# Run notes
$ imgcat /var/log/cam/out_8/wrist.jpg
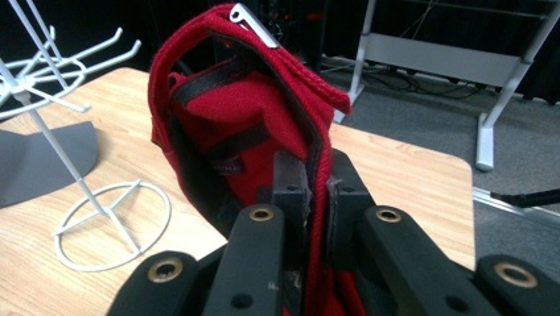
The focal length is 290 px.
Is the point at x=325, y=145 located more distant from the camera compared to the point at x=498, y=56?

No.

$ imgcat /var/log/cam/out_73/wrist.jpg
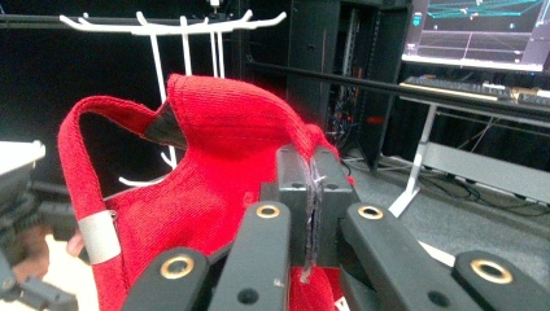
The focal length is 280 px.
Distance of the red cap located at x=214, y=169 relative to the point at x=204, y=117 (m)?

The distance is about 0.04m.

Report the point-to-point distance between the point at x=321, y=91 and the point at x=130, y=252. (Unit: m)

~1.59m

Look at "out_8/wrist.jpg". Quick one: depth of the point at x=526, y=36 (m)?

1.55m.

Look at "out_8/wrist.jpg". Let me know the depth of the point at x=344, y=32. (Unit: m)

Close to 2.01m.

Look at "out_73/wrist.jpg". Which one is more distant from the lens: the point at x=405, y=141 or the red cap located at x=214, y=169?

Probably the point at x=405, y=141.

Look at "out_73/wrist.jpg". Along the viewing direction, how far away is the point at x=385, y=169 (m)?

Looks like 2.11m.

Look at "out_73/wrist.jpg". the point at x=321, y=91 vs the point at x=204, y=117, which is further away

the point at x=321, y=91

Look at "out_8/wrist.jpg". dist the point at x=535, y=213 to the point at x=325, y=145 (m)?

I get 1.44m.

